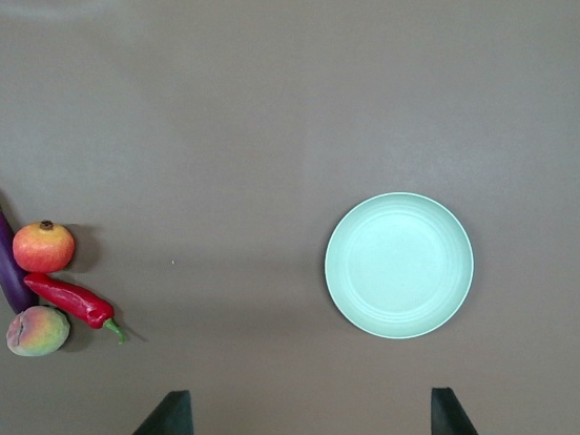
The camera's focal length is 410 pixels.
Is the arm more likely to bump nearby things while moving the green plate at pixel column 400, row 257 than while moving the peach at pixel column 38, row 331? yes
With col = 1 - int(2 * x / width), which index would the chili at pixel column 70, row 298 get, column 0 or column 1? column 1
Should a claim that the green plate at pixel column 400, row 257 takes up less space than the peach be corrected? yes
